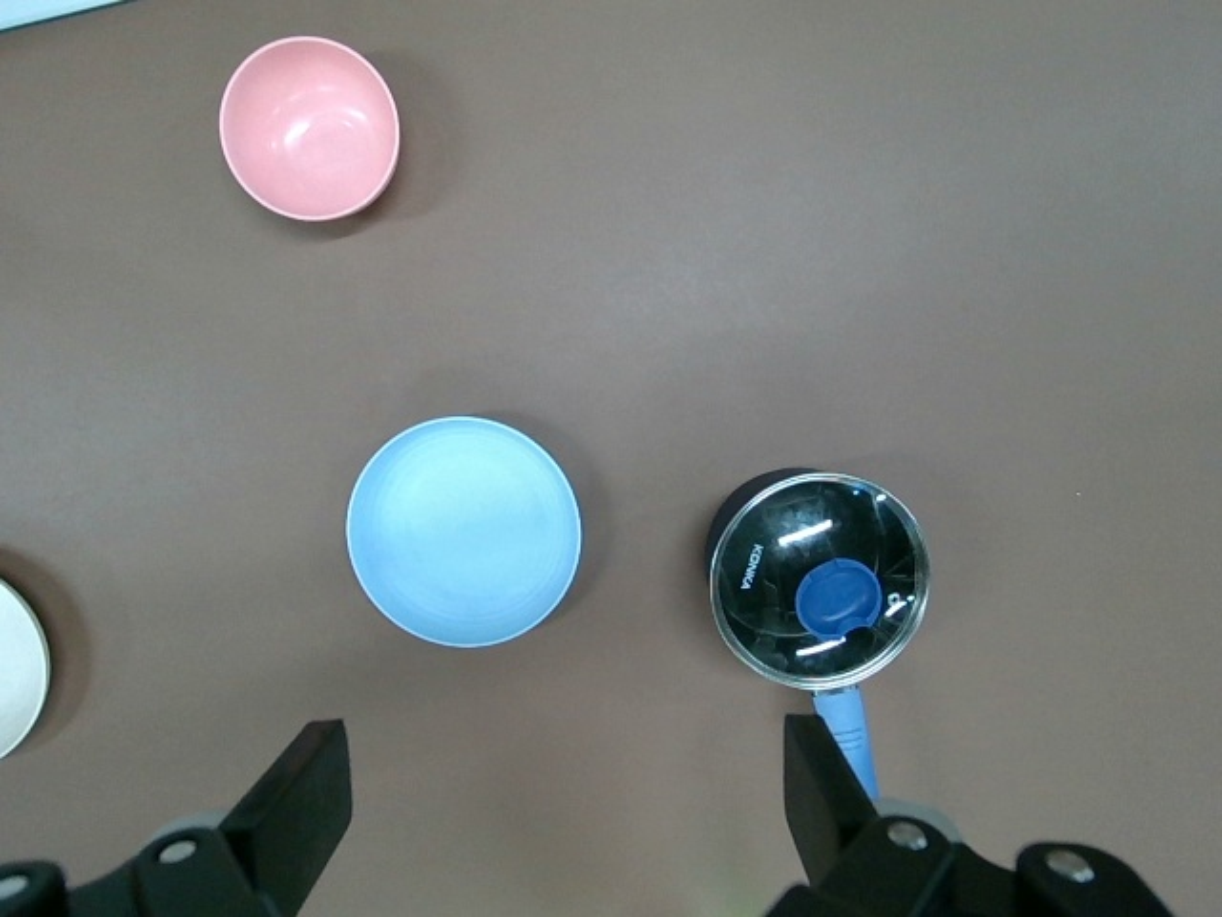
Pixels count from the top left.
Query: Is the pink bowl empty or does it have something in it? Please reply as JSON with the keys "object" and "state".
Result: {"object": "pink bowl", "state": "empty"}
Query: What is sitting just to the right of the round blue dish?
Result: A dark pot with a clear lid and a blue handle is to the right of the blue dish.
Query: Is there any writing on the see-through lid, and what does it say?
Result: Yes, the word "KONKA" is printed on it in white letters.
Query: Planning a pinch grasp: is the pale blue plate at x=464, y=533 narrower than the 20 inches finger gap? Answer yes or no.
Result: Yes
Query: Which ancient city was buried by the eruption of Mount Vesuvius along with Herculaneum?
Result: Pompeii
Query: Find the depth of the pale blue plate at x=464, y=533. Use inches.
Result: About 24.5 inches from the camera.
